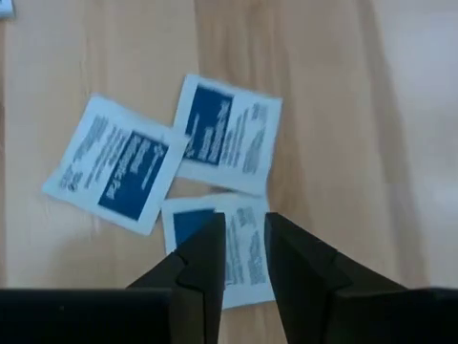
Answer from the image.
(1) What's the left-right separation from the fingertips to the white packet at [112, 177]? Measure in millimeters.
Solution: left by 57 millimeters
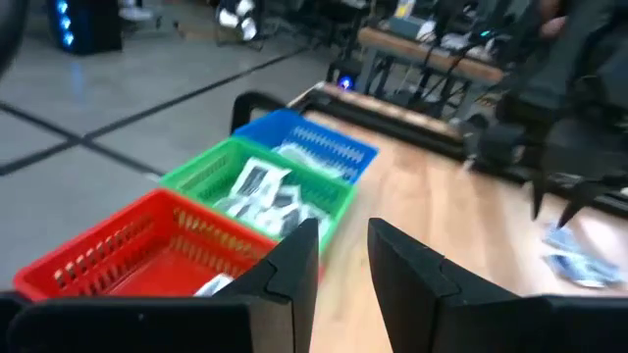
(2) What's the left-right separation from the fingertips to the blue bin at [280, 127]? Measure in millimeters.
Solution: left by 62 millimeters
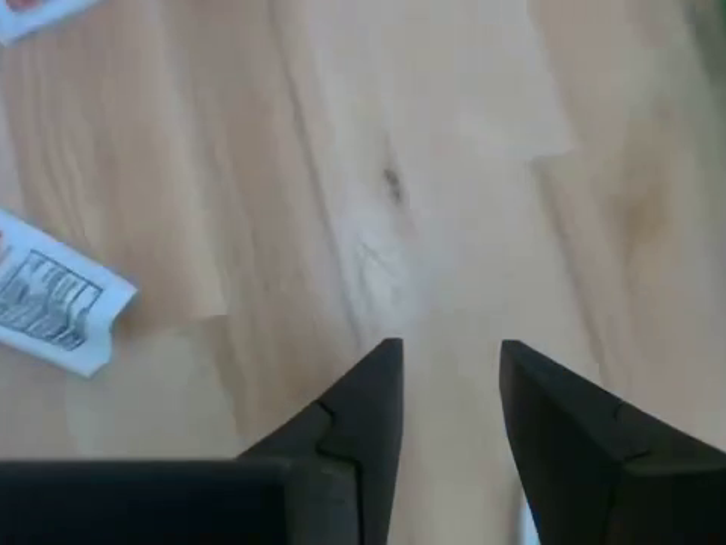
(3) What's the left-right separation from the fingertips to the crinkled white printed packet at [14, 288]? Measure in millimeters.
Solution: left by 109 millimeters
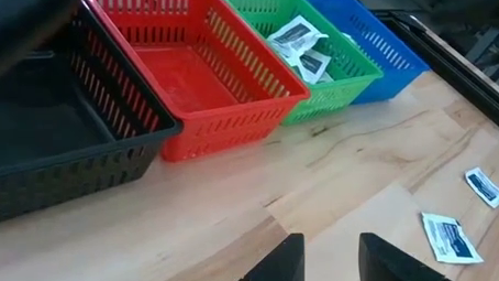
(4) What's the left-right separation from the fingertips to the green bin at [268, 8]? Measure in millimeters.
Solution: left by 46 millimeters
